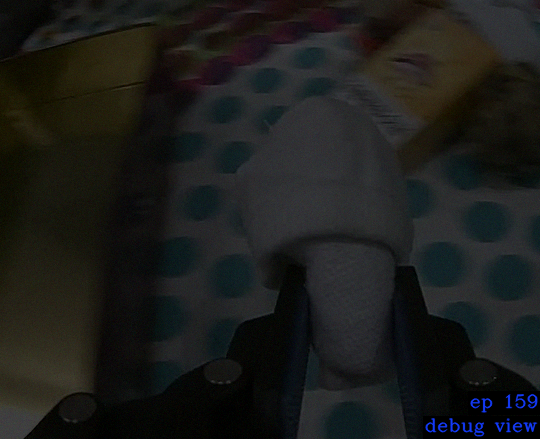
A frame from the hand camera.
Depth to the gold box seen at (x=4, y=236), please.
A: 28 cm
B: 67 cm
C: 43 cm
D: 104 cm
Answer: A
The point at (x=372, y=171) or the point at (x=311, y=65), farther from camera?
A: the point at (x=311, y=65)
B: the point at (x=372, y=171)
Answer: A
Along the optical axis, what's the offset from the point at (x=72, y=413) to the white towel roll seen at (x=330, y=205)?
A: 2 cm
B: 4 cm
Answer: B
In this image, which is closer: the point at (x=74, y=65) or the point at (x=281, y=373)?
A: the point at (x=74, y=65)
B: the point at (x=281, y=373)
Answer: B
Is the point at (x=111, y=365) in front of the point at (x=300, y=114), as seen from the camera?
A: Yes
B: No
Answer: B
